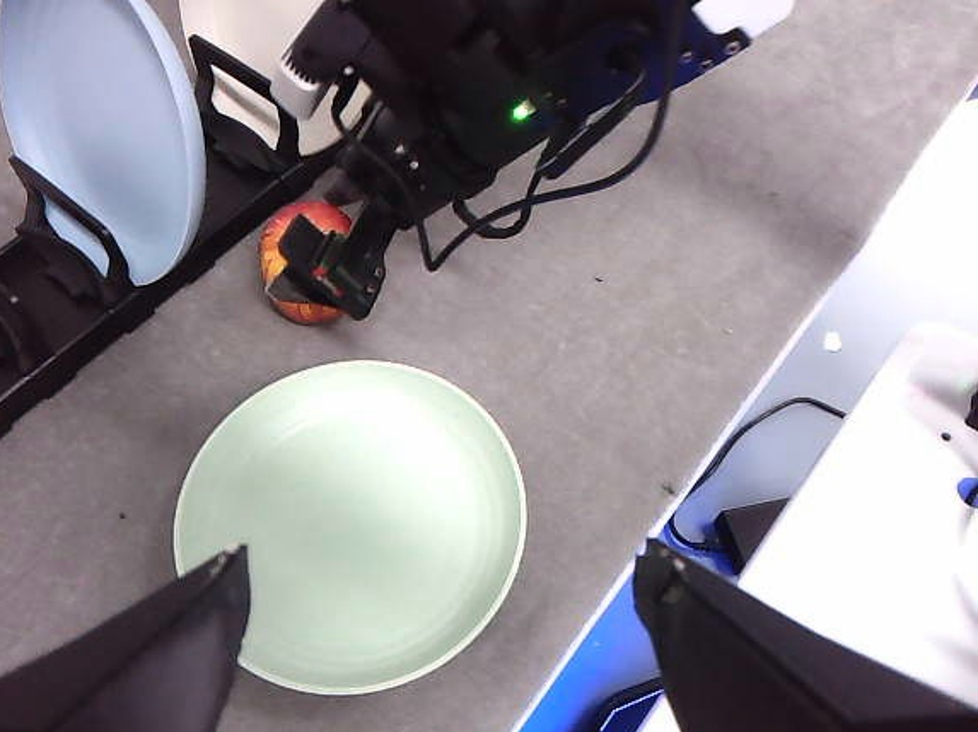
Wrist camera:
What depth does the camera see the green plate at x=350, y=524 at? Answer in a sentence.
From the viewpoint of this photo, the green plate at x=350, y=524 is 46.5 cm away.
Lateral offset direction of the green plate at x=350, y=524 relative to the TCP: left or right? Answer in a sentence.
To bring the tool in line with the green plate at x=350, y=524, nudge it left.
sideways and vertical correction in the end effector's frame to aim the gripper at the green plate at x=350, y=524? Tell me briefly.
Go 5.6 cm to the left and 15.5 cm down.
